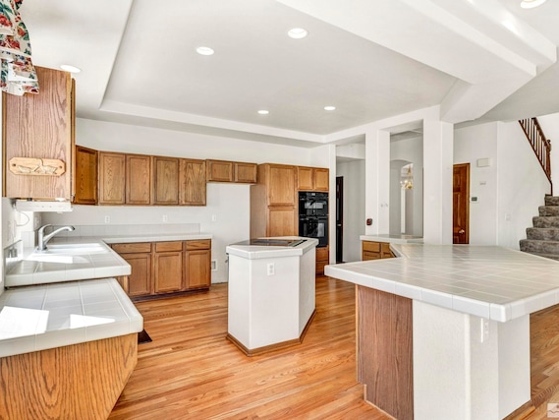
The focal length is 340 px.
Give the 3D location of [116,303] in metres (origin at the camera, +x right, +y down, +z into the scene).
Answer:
(-0.78, 0.45, 1.69)

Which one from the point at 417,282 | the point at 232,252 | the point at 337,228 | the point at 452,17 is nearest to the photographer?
the point at 417,282

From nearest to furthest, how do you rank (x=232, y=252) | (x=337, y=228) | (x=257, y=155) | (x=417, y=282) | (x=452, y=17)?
(x=417, y=282) → (x=452, y=17) → (x=232, y=252) → (x=257, y=155) → (x=337, y=228)

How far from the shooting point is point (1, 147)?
5.81 ft

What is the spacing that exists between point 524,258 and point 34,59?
4.11 meters

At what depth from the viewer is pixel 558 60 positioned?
2.91 meters

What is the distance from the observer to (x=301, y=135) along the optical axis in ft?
19.8

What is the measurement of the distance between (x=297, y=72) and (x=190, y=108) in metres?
1.87

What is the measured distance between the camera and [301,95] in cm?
410

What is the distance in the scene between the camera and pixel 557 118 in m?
6.68

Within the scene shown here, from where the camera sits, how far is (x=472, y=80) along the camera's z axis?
9.72 ft

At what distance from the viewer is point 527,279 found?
1758mm

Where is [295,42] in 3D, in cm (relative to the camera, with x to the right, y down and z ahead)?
(13, -134, 275)

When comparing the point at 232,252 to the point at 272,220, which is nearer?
the point at 232,252

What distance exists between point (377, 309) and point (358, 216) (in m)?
5.69

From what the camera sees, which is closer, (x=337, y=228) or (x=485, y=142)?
(x=485, y=142)

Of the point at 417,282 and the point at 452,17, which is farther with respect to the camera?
the point at 452,17

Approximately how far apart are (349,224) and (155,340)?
5.39 meters

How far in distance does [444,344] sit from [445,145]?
336 centimetres

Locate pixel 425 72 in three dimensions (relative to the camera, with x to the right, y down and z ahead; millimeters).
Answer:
(1420, -1333, 3284)

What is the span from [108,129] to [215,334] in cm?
335

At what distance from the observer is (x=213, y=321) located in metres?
3.89

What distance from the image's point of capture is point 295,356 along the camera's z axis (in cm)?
294
